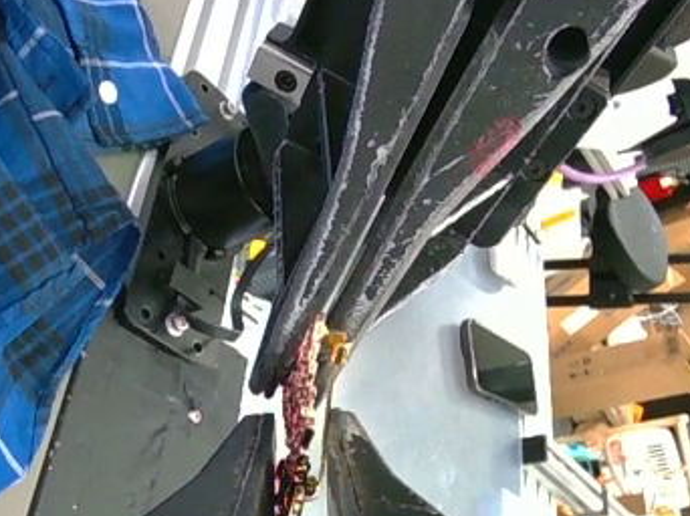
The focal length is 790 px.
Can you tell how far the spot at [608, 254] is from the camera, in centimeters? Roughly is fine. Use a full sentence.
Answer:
The spot at [608, 254] lies at roughly 181cm from the camera.
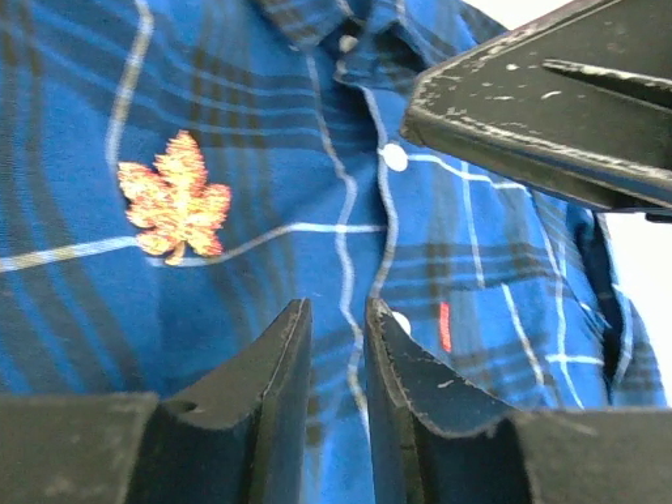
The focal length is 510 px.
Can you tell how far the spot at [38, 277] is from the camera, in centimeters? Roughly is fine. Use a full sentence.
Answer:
The spot at [38, 277] lies at roughly 13cm from the camera.
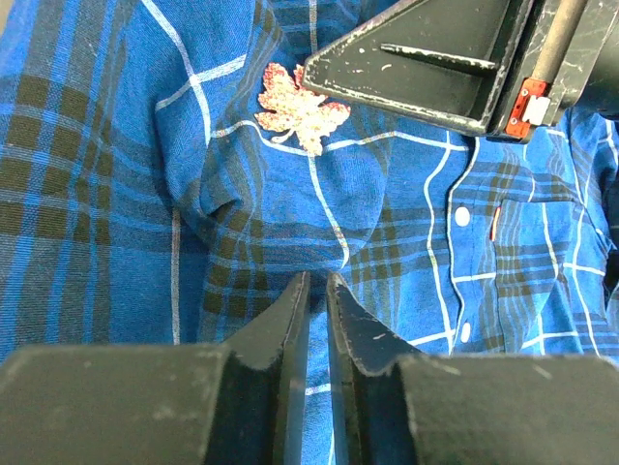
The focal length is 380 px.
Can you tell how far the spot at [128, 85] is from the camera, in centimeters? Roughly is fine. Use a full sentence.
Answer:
The spot at [128, 85] lies at roughly 12cm from the camera.
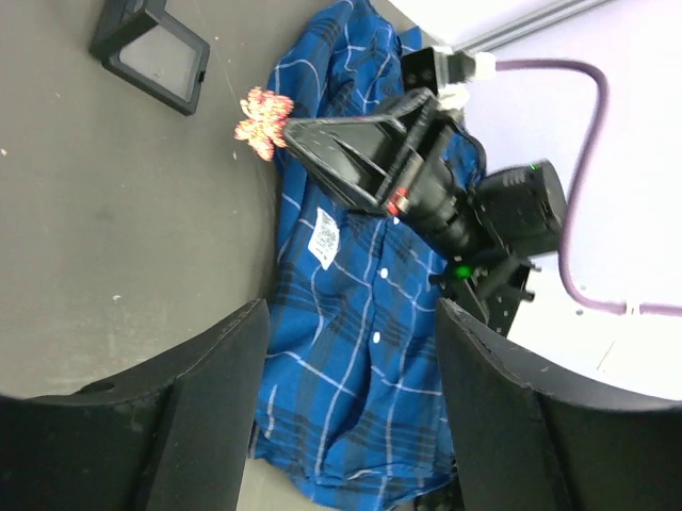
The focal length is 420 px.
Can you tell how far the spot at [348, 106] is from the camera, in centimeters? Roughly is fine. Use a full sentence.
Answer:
The spot at [348, 106] lies at roughly 49cm from the camera.
